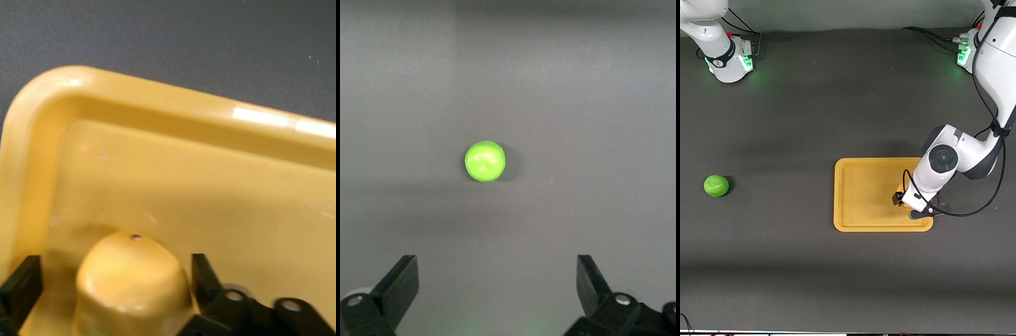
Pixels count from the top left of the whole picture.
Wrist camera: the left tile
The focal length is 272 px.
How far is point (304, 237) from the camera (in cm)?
18.4
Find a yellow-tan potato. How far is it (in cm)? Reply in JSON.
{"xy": [132, 280], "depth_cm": 13.2}
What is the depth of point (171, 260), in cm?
14.4
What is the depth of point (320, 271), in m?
0.187
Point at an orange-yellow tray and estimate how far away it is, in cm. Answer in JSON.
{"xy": [35, 176], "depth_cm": 15.0}
